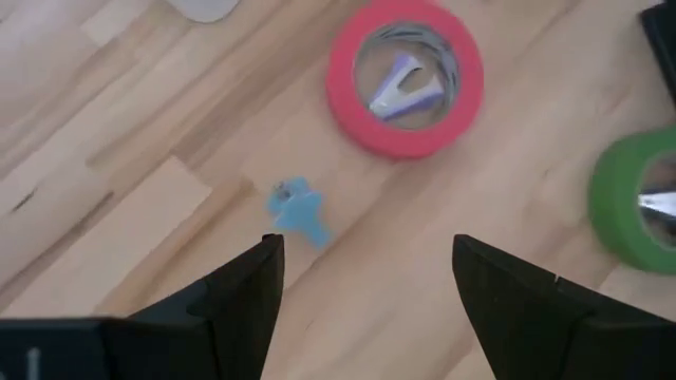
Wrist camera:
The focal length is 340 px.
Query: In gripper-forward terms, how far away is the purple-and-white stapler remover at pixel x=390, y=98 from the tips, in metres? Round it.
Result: Approximately 0.18 metres
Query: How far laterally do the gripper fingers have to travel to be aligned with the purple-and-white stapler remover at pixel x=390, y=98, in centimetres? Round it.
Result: Right 3 centimetres
